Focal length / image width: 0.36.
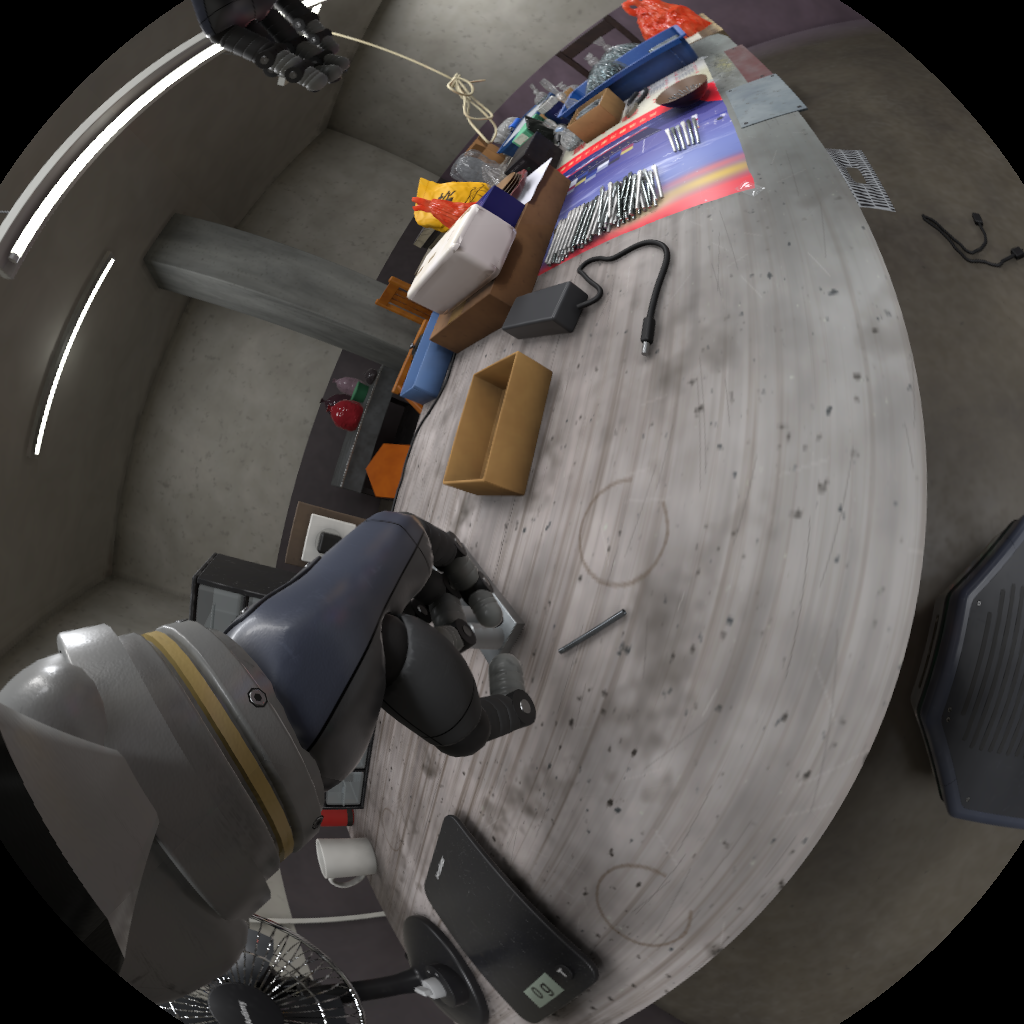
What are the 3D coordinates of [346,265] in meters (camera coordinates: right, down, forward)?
(-1.762, -2.624, 3.007)

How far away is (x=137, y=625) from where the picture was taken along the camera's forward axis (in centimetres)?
161.0

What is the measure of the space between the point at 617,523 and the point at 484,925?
384 mm

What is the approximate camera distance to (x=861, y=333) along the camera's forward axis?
0.385 ft

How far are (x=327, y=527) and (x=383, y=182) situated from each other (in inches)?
191.82

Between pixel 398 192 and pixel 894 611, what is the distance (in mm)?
5214

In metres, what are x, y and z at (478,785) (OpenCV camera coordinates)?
(-0.031, 0.252, 0.271)

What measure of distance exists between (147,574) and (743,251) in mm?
4225

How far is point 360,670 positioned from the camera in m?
0.07

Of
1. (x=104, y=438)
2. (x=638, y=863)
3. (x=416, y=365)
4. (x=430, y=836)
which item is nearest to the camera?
(x=638, y=863)

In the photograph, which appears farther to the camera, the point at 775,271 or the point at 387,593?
the point at 775,271

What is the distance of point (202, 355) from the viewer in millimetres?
2349

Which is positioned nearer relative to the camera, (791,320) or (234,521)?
(791,320)

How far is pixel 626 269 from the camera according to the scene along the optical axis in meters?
0.29

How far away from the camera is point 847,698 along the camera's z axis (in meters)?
0.10

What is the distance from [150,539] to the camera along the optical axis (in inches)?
87.51

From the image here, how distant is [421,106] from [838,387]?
5.07m

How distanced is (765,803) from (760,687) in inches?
2.48

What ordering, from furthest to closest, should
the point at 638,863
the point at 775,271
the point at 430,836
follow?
the point at 430,836, the point at 775,271, the point at 638,863

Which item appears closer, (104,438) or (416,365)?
(416,365)

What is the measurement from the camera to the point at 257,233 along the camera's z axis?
2.37 m

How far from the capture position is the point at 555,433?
1.040 feet

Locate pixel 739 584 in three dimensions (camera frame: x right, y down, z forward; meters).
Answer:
(0.117, 0.037, 0.161)
